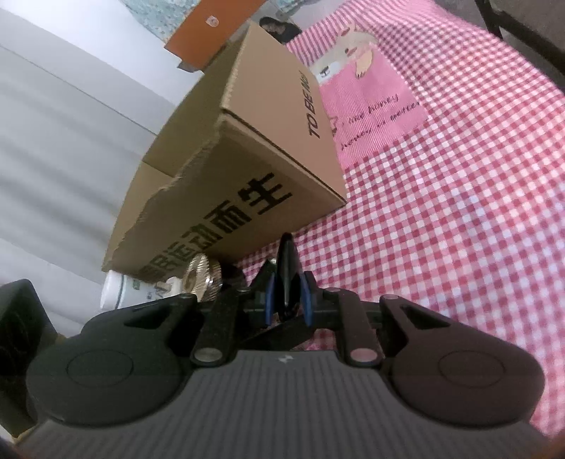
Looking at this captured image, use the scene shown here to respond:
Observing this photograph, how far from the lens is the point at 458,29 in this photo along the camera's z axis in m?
0.171

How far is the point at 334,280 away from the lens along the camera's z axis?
0.578 feet

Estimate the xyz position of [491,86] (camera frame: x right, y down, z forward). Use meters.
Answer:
(0.154, -0.099, 0.136)

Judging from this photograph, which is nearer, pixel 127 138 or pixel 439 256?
pixel 439 256

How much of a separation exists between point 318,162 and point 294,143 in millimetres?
25

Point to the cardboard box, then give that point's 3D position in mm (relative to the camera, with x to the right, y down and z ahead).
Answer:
(247, 170), at (-23, -29, 157)

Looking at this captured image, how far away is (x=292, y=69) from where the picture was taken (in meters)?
0.254

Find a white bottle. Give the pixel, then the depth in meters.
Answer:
(113, 290), 0.252 meters

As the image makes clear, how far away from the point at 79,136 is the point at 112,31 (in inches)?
29.60

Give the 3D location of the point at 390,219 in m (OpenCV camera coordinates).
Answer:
(0.068, 0.001, 0.165)

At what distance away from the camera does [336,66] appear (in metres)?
0.296

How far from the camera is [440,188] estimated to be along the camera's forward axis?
0.146m

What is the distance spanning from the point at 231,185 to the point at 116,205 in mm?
1390

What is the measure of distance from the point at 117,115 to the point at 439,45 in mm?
1769

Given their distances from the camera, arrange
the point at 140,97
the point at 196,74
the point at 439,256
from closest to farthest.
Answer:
the point at 439,256 < the point at 140,97 < the point at 196,74

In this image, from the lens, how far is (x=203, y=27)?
88.0 centimetres

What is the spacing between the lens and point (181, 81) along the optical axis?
1482 mm

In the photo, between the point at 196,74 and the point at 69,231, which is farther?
the point at 196,74

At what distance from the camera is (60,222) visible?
0.968m
